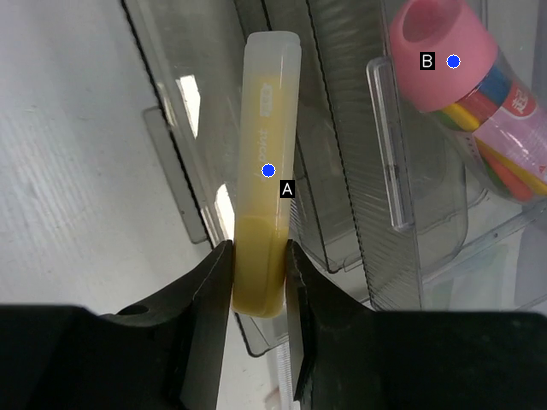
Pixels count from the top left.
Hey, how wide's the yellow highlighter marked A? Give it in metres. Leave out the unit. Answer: 0.021
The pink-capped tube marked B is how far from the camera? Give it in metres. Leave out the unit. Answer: 0.133
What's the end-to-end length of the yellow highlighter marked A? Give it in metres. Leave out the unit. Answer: 0.111
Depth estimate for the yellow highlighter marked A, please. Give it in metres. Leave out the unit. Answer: 0.129
